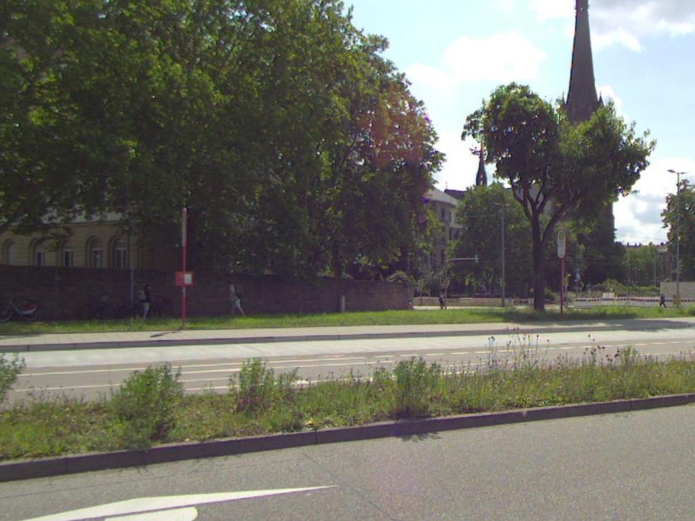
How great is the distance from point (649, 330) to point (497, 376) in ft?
54.6

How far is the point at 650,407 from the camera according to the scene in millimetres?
7785

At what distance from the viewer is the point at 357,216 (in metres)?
42.4

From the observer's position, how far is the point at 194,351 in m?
16.7

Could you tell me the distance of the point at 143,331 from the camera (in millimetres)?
19765

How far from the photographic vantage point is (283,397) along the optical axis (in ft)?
24.7

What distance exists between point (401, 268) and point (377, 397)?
186 feet

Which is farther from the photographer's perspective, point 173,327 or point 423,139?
point 423,139

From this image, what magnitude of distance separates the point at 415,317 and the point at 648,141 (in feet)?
51.1

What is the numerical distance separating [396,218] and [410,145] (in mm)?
4786

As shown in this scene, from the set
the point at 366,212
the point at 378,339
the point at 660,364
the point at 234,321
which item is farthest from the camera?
the point at 366,212

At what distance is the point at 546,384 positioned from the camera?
8202 mm

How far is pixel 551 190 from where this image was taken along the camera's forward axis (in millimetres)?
33567

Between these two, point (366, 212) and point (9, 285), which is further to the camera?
point (366, 212)

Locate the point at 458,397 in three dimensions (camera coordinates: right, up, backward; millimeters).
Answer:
(1213, -1435, -7529)

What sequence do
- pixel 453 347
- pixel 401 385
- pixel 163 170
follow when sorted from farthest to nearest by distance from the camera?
1. pixel 163 170
2. pixel 453 347
3. pixel 401 385

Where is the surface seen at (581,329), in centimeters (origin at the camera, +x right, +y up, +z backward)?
(793, -224, -2315)

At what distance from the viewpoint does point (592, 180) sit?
31788 mm

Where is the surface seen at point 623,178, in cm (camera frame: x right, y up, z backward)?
(1284, 367, -3159)

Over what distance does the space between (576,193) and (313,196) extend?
18.7 m

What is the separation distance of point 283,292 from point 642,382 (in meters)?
35.9

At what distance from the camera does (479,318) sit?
25411 mm
